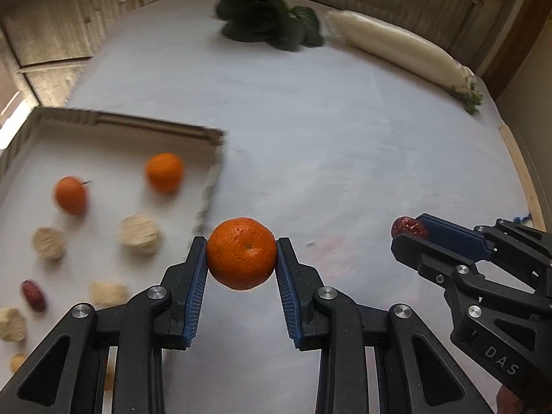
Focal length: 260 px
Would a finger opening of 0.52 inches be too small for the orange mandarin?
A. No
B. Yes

B

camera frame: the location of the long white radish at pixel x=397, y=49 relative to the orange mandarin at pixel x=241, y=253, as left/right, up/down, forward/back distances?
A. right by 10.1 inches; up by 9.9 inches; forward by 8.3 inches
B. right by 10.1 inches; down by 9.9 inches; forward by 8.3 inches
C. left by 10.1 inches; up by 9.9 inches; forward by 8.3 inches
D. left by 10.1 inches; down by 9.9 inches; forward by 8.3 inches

A

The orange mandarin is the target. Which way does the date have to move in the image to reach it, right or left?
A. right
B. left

B

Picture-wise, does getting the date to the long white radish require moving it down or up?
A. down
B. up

B

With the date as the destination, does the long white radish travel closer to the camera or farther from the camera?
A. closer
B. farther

A

